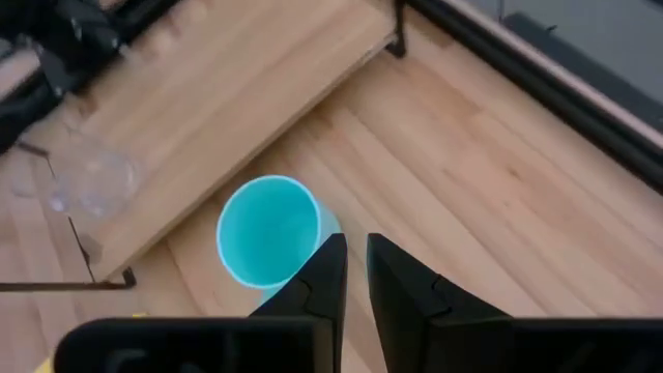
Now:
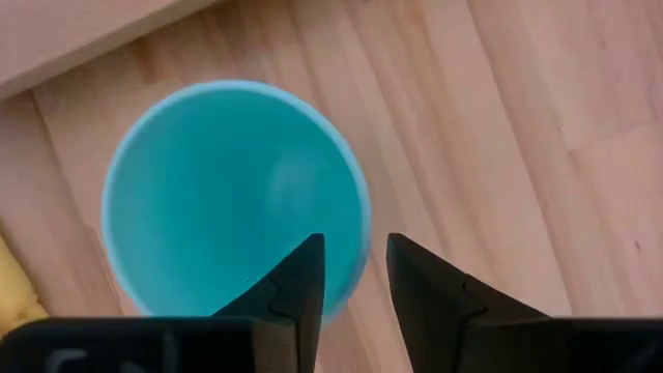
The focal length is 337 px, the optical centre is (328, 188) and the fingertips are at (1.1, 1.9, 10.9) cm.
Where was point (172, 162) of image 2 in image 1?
[245, 224]
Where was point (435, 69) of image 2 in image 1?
[364, 161]
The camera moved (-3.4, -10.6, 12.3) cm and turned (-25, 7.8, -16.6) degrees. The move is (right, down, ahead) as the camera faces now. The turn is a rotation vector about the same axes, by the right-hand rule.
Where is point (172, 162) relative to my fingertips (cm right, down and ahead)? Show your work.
In image 1: (245, 224)
Lens distortion: small
With the camera's turn undone = (245, 224) rotated by (25, -7.8, 16.6) degrees = (202, 36)
Shift in y = 36 - 162 = -126 px
Pixels from centre = 36 - 188 = -152 px
Depth = (focal length * move down - pixels from centre * move ahead) / shift = (337 * (-10.6) - (-152) * 12.3) / (-126) = (-3572.2 - (-1869.6)) / (-126) = -1702.6 / (-126) = 13.5 cm
Right of the camera = (x - centre x) * depth / focal length = (172 - 328) * 13.5 / 337 = -6.2 cm
Down from the camera = (y - centre y) * depth / focal length = (162 - 188) * 13.5 / 337 = -1.0 cm
From the fingertips = (right, down, depth) - fingertips = (-6.2, -1.0, 13.5) - (1.1, 1.9, 10.9) = (-7.3, -2.9, 2.6) cm
If I closed now, would that point be between the fingertips? no
